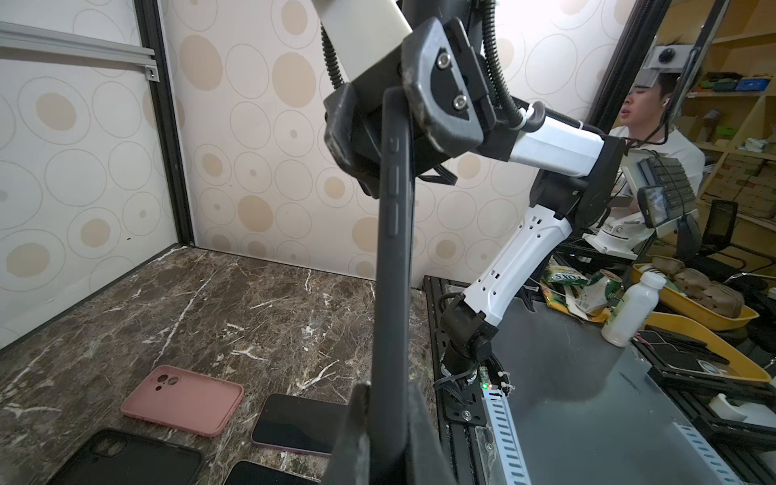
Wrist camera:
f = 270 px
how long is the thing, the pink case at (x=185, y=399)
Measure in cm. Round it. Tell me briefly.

around 16 centimetres

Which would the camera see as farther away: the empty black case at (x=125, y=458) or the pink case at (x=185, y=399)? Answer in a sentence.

The pink case lies farther out.

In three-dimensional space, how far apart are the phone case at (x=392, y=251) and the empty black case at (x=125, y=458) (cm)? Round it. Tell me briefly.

Around 49 centimetres.

